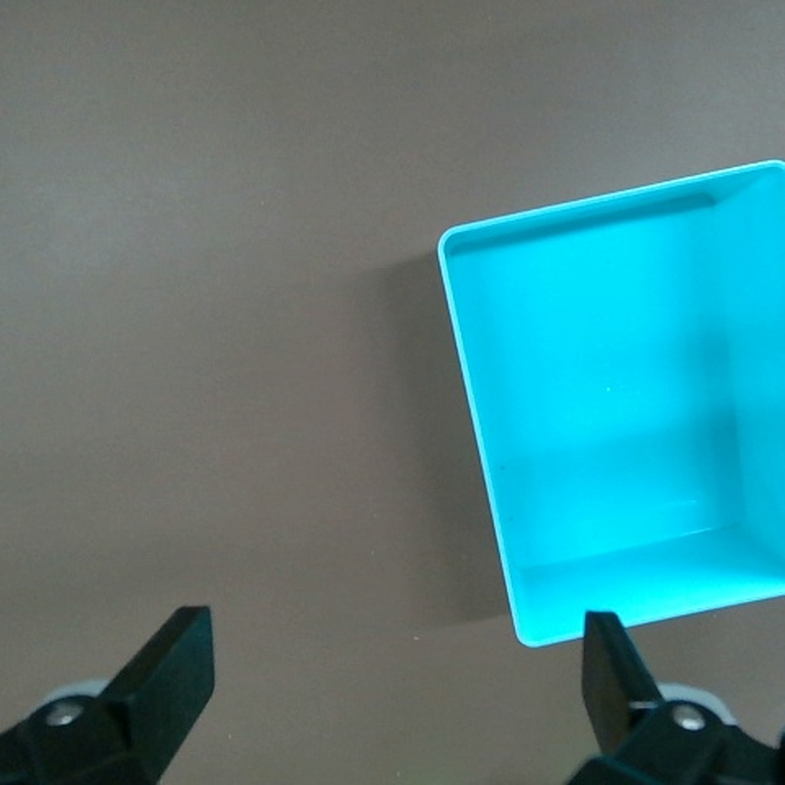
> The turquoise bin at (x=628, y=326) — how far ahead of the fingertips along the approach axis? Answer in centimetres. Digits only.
37.8
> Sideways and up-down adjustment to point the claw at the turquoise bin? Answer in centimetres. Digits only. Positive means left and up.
[-16.8, 7.4]
